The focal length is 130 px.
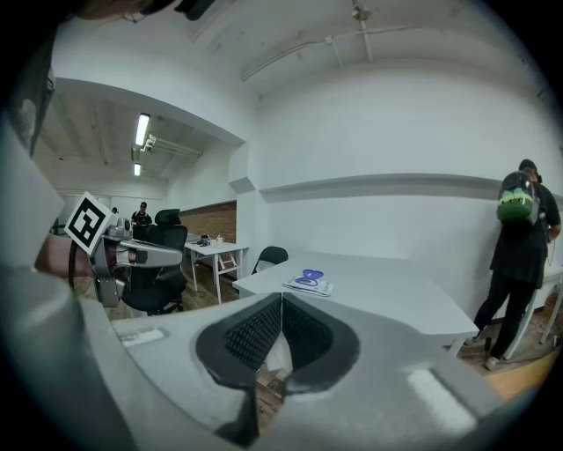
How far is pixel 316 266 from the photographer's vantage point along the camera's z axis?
89.8 centimetres

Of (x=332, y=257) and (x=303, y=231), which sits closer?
(x=332, y=257)

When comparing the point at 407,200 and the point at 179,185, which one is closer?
the point at 407,200

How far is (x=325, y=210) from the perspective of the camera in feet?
4.34

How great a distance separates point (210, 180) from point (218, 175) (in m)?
0.30

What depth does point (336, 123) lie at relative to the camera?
1.08m

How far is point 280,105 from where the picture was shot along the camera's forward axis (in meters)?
1.42

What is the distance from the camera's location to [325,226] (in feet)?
4.34

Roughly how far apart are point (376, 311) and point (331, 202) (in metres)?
1.08

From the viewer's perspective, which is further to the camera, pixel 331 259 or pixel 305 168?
pixel 305 168

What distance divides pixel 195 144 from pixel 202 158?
58.7 cm

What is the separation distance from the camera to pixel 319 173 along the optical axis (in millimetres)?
1195

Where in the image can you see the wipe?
(275, 352)

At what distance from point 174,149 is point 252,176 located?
2.51 meters

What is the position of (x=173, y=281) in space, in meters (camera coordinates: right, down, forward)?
(-0.904, 0.443, 0.852)

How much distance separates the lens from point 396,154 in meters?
0.83

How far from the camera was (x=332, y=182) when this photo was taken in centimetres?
125.7

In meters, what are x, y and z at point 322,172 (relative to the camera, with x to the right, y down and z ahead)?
(0.356, -0.519, 1.182)
